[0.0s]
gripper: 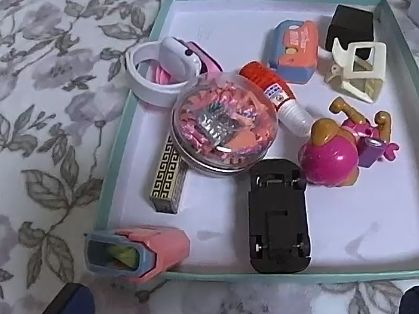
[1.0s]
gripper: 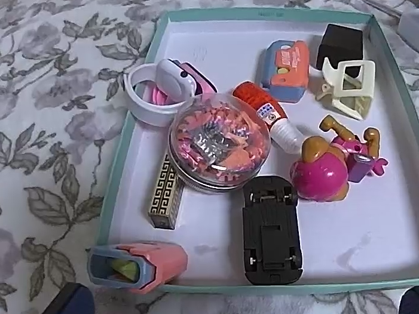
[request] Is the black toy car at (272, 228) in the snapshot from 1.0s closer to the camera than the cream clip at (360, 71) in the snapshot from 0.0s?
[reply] yes
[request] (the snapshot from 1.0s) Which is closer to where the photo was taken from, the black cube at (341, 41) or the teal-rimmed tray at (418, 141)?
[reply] teal-rimmed tray
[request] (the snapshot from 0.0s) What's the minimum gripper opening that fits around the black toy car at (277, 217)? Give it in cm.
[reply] 3.4
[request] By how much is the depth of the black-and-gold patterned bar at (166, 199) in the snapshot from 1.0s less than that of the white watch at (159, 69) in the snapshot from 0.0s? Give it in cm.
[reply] 4.7
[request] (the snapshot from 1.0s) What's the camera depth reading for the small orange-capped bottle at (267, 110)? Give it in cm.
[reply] 28.2
